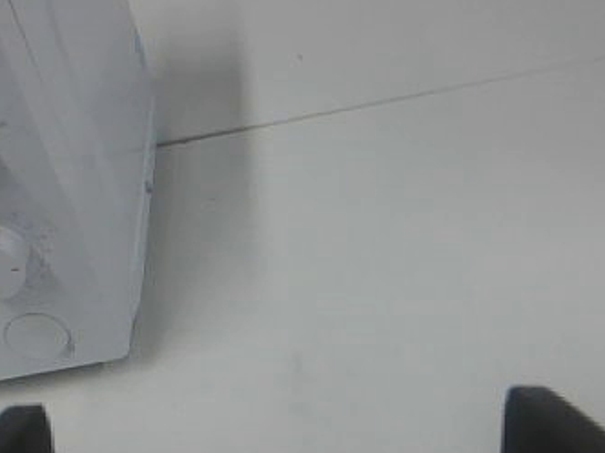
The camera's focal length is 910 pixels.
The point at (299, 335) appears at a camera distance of 501 mm.
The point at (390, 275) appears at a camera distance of 528 mm.
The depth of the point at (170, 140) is 675 mm.
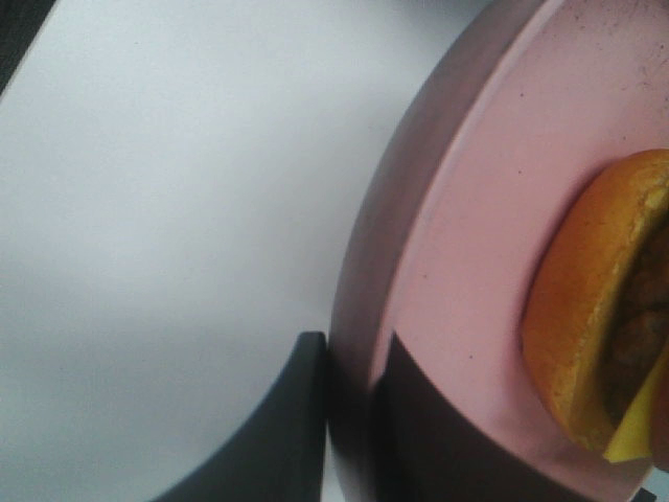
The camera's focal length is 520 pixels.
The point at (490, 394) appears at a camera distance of 155 mm.
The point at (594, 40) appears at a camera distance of 128 mm.
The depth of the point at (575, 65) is 130 mm.
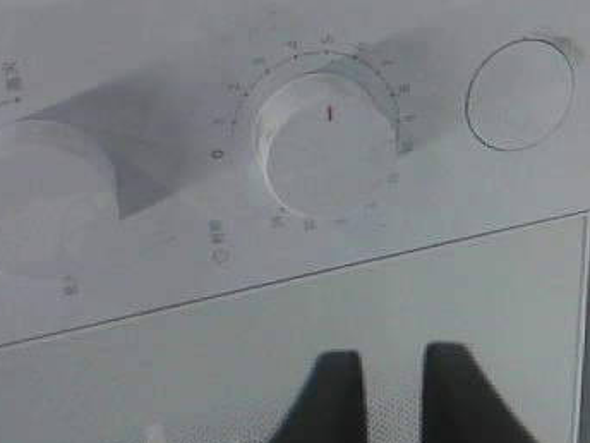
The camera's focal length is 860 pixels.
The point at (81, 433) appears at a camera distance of 274 mm.
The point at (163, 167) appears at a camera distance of 236 mm.
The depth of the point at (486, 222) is 269 mm.
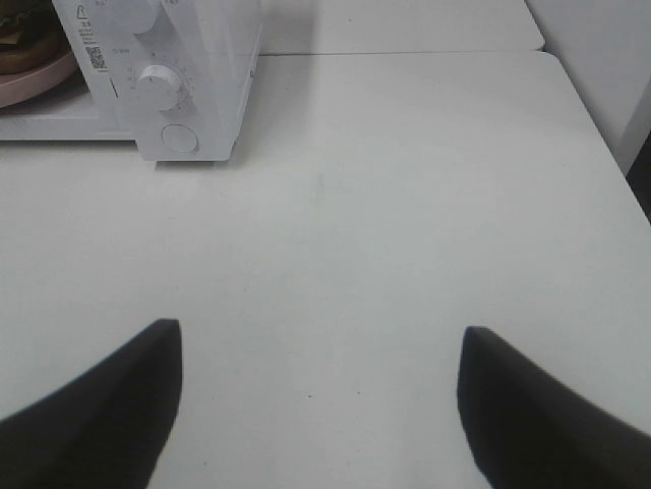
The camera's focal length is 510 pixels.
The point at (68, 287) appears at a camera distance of 445 mm.
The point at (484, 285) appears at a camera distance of 421 mm.
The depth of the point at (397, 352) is 384 mm.
